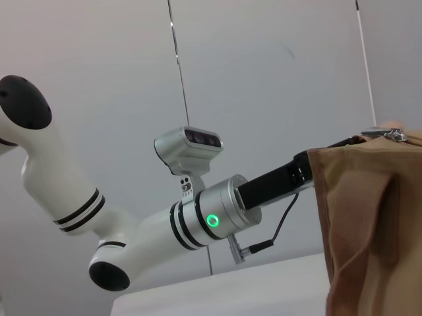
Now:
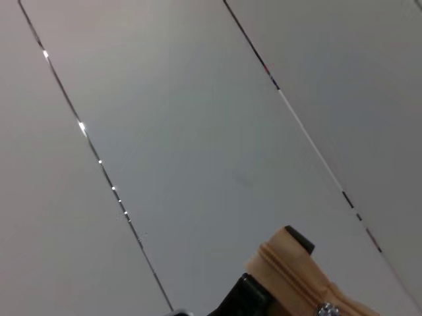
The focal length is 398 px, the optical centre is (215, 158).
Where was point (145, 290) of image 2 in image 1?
[172, 112]
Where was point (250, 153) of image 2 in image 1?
[304, 29]
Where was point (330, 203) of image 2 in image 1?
[356, 101]
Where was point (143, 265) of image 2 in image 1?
[177, 91]
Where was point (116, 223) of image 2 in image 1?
[164, 45]
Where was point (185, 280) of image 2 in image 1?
[208, 117]
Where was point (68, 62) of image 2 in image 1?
out of view
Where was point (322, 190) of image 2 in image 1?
[353, 87]
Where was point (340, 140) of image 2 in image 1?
[390, 47]
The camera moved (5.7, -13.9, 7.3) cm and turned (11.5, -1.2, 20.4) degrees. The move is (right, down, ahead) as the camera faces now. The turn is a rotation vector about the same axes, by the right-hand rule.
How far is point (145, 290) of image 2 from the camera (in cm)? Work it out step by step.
In image 1: (172, 112)
Lens distortion: small
Without the rotation = (172, 112) rotated by (-11.5, 1.2, -20.4) degrees = (181, 207)
Shift in y = 207 - 290 = -83 px
Pixels from centre = 207 - 158 = 49 px
Depth = (focal length * move down - pixels from centre * move ahead) / shift = (398 * (-13.9) - 49 * 7.3) / (-83) = (-5532.2 - 357.7) / (-83) = -5889.9 / (-83) = 71.0 cm
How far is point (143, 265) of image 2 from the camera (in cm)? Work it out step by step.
In image 1: (177, 91)
Lens distortion: small
Without the rotation = (177, 91) rotated by (-11.5, 1.2, -20.4) degrees = (179, 186)
Shift in y = 186 - 265 = -79 px
Pixels from centre = 186 - 158 = 28 px
Depth = (focal length * move down - pixels from centre * move ahead) / shift = (398 * (-13.9) - 28 * 7.3) / (-79) = (-5532.2 - 204.4) / (-79) = -5736.6 / (-79) = 72.6 cm
